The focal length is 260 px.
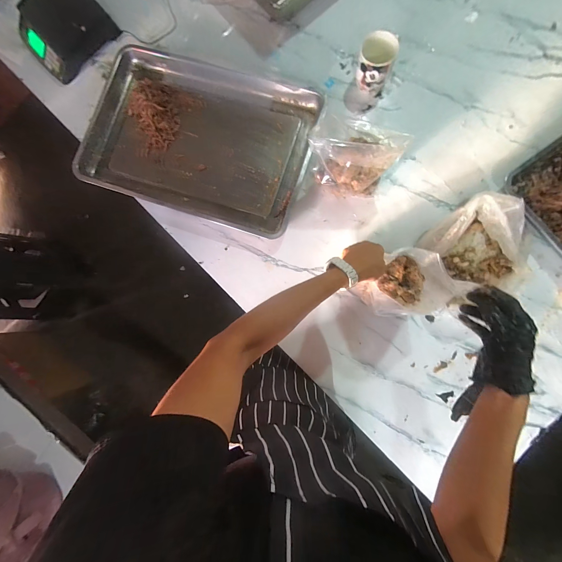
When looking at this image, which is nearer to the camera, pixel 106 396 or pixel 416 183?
pixel 416 183

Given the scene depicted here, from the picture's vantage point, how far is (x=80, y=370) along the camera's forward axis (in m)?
1.32

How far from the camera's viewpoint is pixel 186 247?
680 mm

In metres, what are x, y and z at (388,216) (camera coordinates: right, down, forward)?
(0.264, -0.159, 0.640)

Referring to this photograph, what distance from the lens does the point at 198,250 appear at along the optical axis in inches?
26.63

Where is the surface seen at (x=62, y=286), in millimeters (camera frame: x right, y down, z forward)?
(-1068, 26, 1273)

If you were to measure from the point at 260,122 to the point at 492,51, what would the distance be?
1.948ft

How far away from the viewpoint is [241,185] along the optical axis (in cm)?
67.8

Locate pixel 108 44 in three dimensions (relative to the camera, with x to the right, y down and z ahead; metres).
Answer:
(-0.484, -0.663, 0.731)

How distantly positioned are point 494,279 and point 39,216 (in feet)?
6.84

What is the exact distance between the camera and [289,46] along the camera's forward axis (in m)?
0.69

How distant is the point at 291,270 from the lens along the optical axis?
0.66 metres

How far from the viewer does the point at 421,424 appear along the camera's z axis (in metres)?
0.60

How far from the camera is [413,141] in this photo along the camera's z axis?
645 mm

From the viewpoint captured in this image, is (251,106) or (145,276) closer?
(251,106)

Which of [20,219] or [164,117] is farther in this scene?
[20,219]

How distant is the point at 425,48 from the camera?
2.178 ft

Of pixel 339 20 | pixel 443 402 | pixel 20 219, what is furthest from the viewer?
pixel 20 219

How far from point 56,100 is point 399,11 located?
0.96 meters

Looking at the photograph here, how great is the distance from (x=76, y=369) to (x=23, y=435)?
0.68m

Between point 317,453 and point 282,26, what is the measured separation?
96.1 centimetres

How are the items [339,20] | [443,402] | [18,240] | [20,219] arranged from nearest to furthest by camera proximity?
[443,402] → [339,20] → [18,240] → [20,219]

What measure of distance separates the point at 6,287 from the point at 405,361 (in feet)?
5.40
